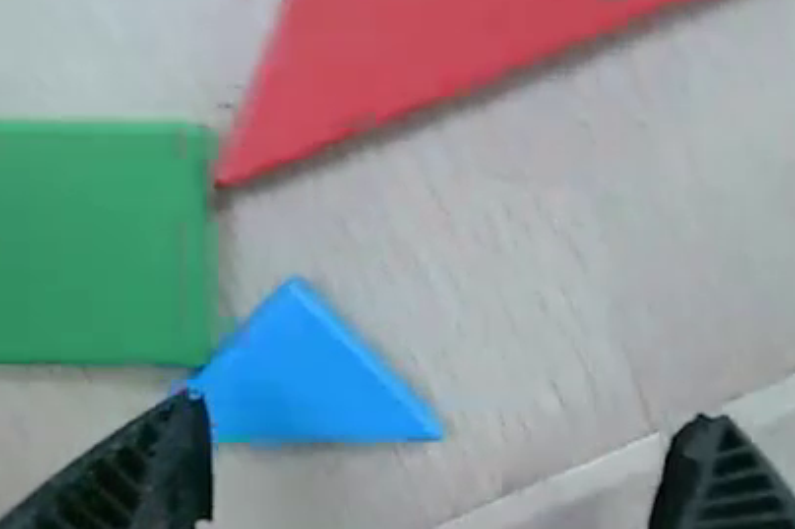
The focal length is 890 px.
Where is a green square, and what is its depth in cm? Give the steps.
Pixel: (87, 223)
Endpoints: (81, 363), (84, 123)
Apparent span = sqrt((84 - 81)**2 + (363 - 123)**2) = 240 px
Actual span ~ 3.7 cm
Distance = focal length * actual span / apparent span = 890 * 3.7 / 240 = 13.7 cm
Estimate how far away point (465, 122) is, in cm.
13.7
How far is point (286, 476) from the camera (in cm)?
15.0
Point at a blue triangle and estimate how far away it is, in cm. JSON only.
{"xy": [292, 376], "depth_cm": 13.8}
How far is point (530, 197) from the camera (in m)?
0.14
